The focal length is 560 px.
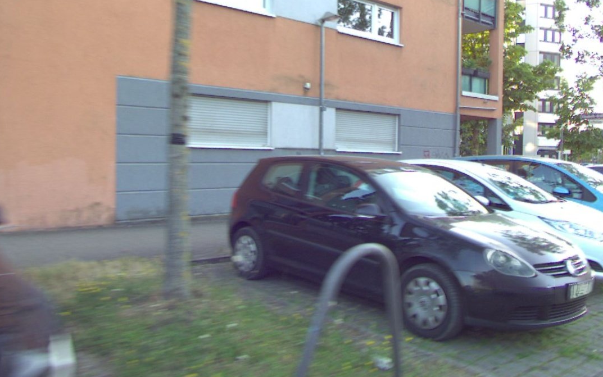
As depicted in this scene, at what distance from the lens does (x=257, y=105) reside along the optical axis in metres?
12.0

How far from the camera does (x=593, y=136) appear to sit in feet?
117

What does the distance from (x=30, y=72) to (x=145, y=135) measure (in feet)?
7.26

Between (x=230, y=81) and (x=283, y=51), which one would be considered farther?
(x=283, y=51)

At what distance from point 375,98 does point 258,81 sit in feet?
12.7

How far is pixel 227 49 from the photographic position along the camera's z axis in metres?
11.3

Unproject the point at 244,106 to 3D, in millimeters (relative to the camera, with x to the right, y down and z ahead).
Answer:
(-1213, -1681, 11808)

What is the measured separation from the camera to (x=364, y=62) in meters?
14.1

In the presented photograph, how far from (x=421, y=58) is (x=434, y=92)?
1074mm

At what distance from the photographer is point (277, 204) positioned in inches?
245

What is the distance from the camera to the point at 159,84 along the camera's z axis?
405 inches

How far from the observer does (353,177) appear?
5912 mm

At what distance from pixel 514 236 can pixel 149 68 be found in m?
7.57

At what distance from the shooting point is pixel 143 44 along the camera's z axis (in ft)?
32.9

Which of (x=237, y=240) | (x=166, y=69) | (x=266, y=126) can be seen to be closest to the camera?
(x=237, y=240)

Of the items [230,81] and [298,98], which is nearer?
[230,81]

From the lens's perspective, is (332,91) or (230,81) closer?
(230,81)

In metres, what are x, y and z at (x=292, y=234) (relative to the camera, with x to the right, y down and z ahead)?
(-0.10, 0.47, 6.00)

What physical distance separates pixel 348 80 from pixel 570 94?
2700 cm

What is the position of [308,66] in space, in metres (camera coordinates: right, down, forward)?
(0.14, -2.71, 12.77)

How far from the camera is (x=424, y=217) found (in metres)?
4.93

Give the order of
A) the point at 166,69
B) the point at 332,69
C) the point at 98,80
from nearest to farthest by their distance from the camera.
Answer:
the point at 98,80, the point at 166,69, the point at 332,69

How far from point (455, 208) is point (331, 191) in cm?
126
